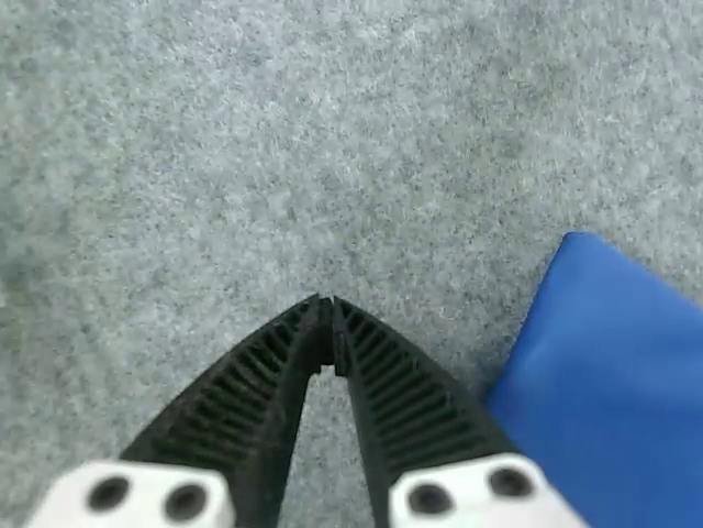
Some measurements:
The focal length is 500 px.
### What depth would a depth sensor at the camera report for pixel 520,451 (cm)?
8.3

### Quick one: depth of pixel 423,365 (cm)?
10.4

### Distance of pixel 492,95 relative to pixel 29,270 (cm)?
15.6

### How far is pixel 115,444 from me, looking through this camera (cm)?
14.6

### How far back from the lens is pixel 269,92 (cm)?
15.9

